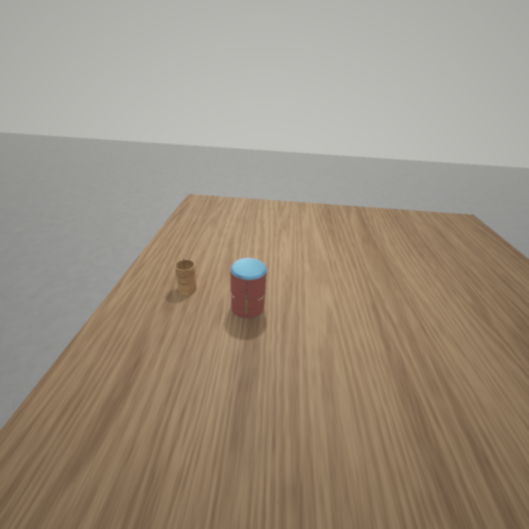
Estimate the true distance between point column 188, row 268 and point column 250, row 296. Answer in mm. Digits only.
188
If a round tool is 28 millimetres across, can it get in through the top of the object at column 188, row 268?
yep
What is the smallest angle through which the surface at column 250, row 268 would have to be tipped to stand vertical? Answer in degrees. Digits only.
90
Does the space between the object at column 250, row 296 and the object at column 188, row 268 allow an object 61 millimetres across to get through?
yep
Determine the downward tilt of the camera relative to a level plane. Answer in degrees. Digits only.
33
